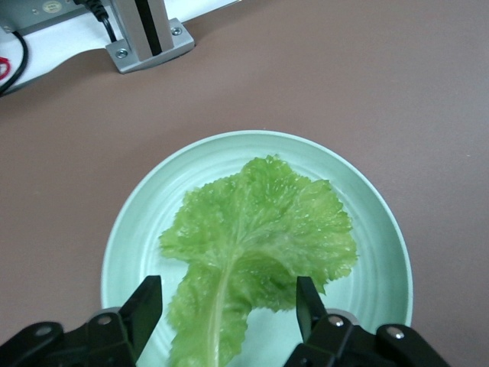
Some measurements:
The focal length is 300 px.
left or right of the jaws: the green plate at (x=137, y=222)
left
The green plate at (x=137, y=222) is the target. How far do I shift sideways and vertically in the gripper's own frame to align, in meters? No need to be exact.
0.07 m left, 0.03 m up
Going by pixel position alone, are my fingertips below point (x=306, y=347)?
no
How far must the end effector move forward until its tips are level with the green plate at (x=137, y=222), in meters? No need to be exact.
0.05 m
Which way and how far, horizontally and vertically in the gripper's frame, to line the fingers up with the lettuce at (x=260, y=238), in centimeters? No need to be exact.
2 cm right, 3 cm up
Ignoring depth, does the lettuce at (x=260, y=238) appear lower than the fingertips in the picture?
no
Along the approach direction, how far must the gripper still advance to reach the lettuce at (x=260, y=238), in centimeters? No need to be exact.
3 cm
